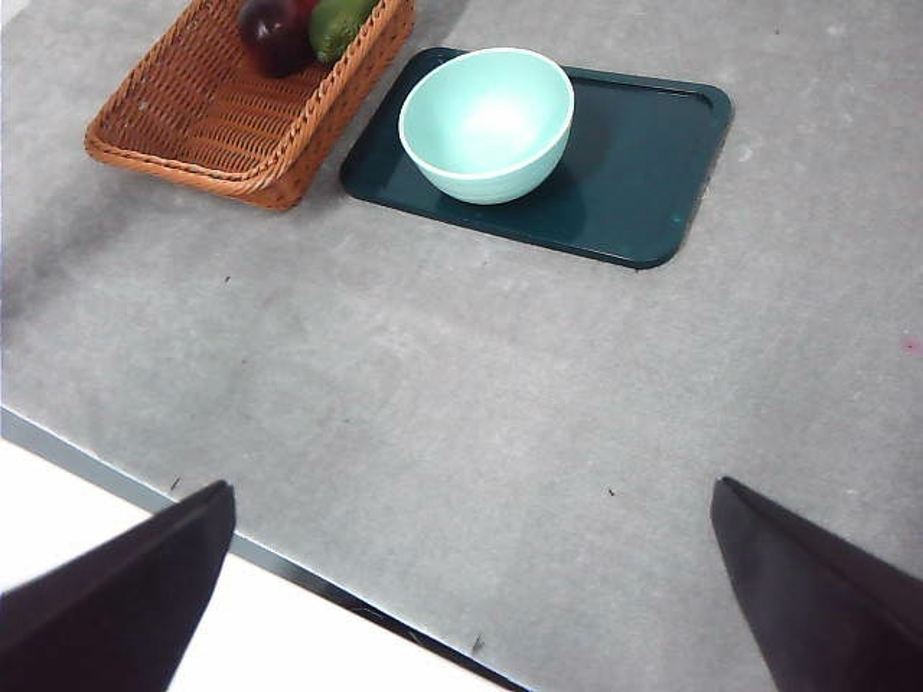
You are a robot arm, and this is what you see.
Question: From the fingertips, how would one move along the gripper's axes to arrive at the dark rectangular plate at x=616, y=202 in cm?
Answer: Right: 9.9 cm / up: 0.1 cm / forward: 35.0 cm.

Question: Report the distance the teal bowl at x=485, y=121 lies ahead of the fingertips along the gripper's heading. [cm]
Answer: 40.9 cm.

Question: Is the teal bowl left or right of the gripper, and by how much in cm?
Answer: Right: 0.9 cm.

